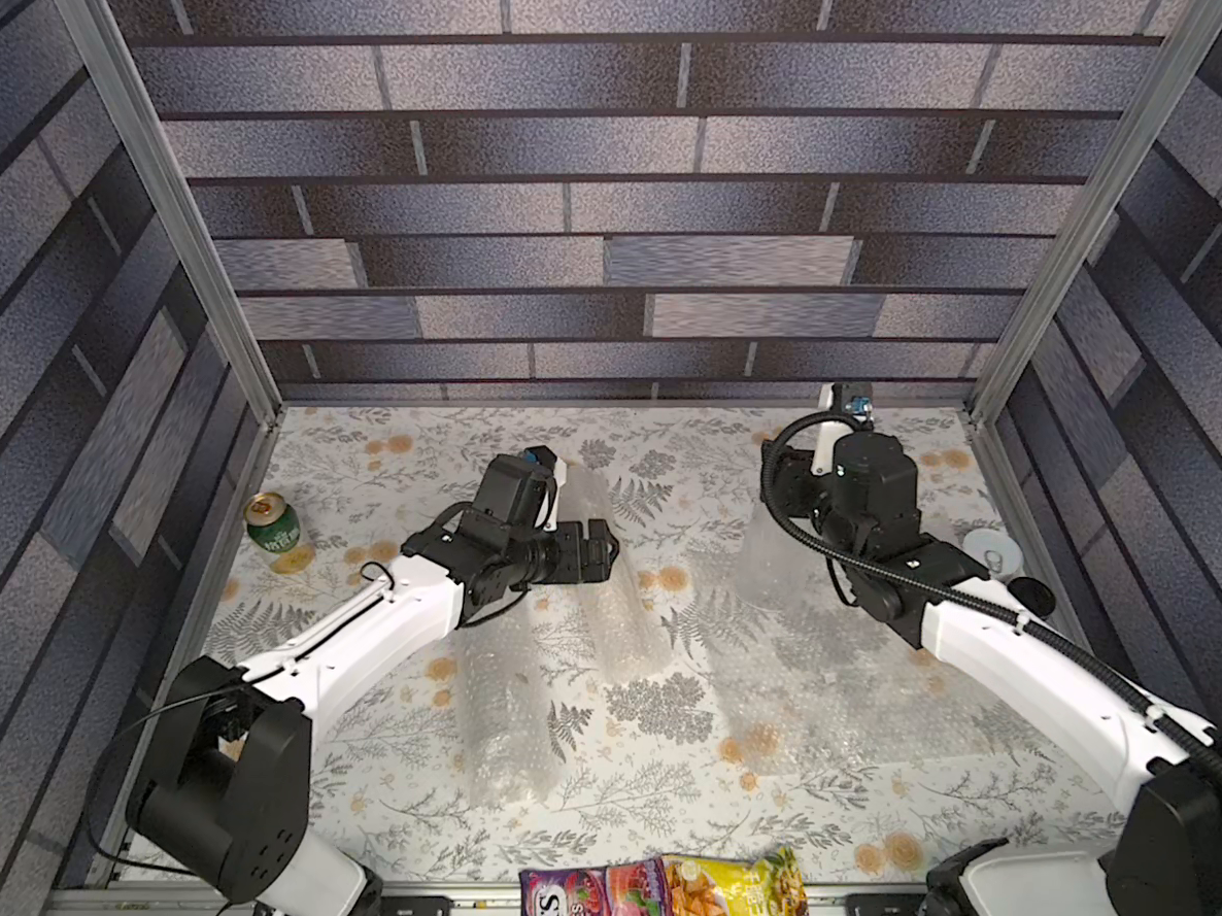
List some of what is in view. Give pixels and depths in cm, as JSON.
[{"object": "green beverage can", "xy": [274, 524], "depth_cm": 95.4}]
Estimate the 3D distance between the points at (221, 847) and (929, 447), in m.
1.094
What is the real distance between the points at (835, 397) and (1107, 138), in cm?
57.1
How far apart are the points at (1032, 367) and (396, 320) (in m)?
0.990
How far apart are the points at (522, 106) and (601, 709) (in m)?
0.737
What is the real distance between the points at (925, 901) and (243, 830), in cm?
60.1
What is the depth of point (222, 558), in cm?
111.0
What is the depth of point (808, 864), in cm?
80.2
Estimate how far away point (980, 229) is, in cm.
103.9
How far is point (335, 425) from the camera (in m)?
1.215
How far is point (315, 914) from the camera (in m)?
0.604
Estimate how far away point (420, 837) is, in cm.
82.1
